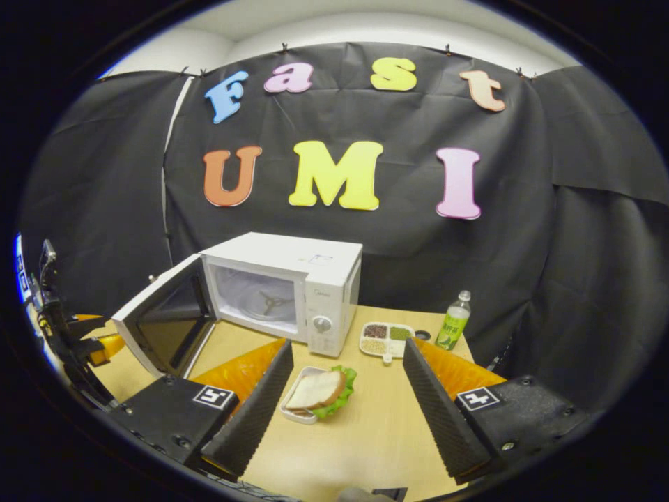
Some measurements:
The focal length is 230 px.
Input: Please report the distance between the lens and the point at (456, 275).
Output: roughly 76.9 cm
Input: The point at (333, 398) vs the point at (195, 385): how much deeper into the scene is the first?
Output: roughly 21.0 cm
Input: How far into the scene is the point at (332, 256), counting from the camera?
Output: roughly 56.6 cm
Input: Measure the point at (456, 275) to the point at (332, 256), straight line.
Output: roughly 52.7 cm
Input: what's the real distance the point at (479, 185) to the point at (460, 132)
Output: roughly 25.3 cm
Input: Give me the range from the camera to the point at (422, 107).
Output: roughly 65.9 cm
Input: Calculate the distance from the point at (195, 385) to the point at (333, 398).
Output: roughly 29.2 cm
